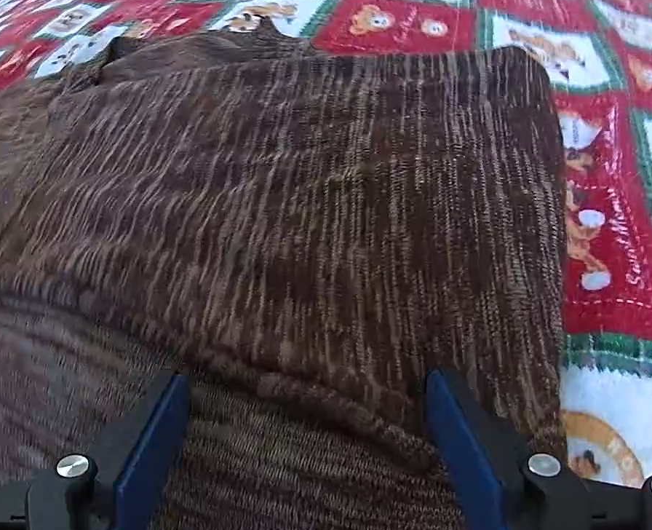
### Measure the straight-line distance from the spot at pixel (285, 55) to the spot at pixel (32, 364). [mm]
The distance is about 178 mm.

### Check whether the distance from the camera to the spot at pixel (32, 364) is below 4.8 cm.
nope

